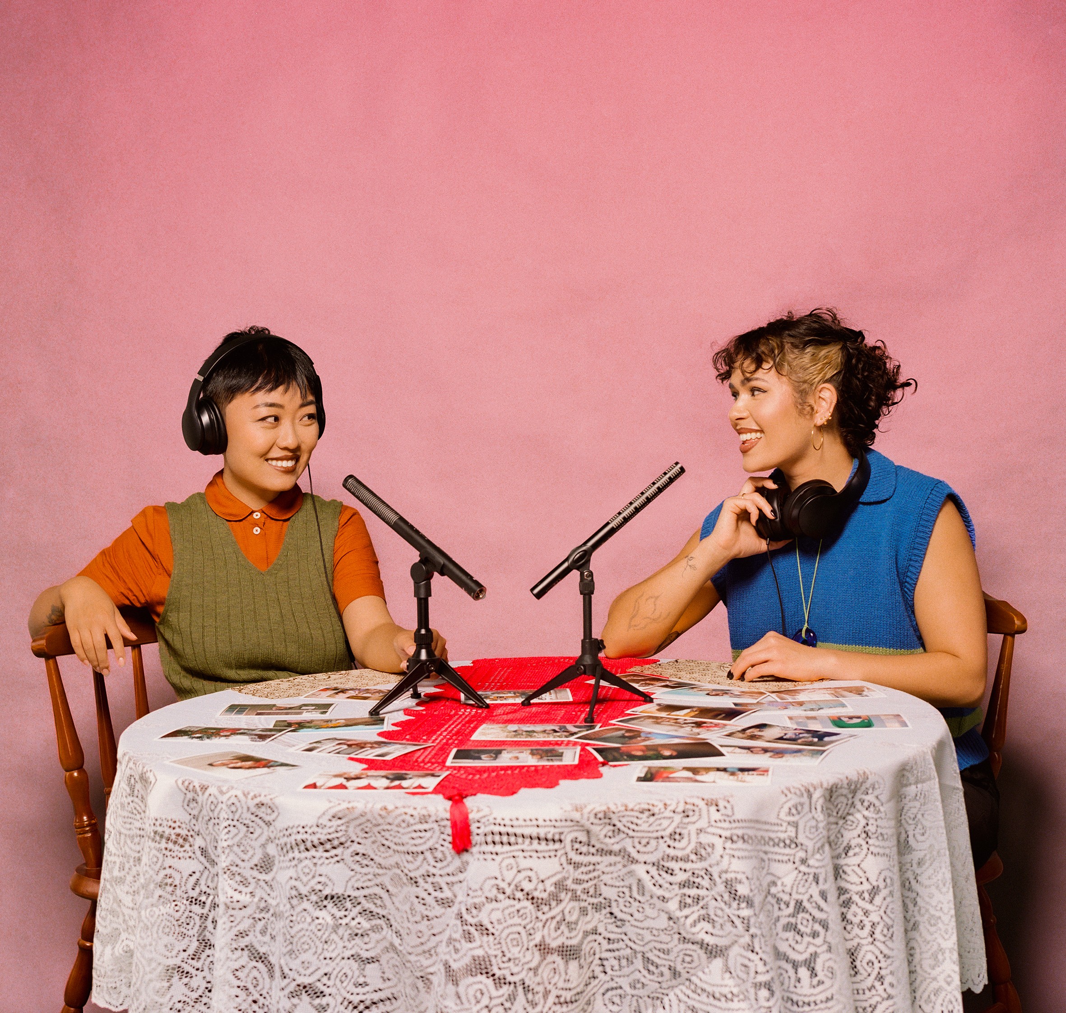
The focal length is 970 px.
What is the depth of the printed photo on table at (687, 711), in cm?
142.8
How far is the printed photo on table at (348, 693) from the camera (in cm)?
169.6
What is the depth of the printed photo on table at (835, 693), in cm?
155.2
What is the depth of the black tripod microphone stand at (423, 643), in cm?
154.4
